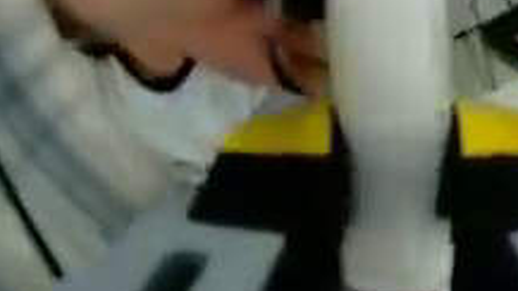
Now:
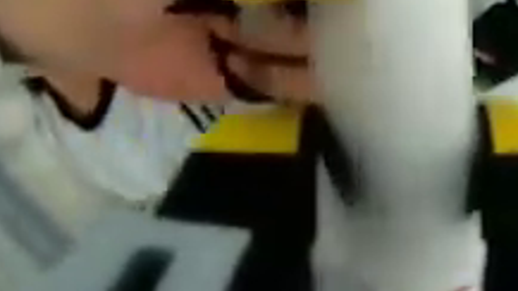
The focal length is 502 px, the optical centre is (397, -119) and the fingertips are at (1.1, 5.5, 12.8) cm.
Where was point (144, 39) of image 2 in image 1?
[202, 12]
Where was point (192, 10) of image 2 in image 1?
out of view
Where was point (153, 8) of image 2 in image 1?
out of view
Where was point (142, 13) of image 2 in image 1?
out of view
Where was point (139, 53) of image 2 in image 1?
[200, 25]
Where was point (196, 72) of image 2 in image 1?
[250, 52]
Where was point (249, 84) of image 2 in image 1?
[289, 73]
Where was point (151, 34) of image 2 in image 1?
[209, 8]
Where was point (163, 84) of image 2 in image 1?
[224, 58]
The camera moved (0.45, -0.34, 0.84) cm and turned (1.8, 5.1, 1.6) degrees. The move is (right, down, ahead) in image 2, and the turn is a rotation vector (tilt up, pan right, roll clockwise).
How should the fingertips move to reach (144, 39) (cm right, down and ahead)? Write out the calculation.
Match in image 1: (202, 12)
Lens distortion: too large to triangulate
Estimated depth: about 18.9 cm
Right of the camera: about -10.9 cm
Down from the camera: about 6.8 cm
Offset = (right, down, depth) - fingertips = (-10.9, 6.8, 18.9) - (1.1, 5.5, 12.8) = (-12.0, 1.3, 6.1) cm
Would the fingertips close on that exact spot? no
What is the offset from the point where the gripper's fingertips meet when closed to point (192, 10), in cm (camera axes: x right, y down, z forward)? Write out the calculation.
Match in image 1: out of view, so can't triangulate
Estimated depth: about 18.4 cm
Right of the camera: about -8.2 cm
Down from the camera: about 5.2 cm
Offset = (right, down, depth) - fingertips = (-8.2, 5.2, 18.4) - (1.1, 5.5, 12.8) = (-9.3, -0.3, 5.6) cm
Would the fingertips close on that exact spot? no
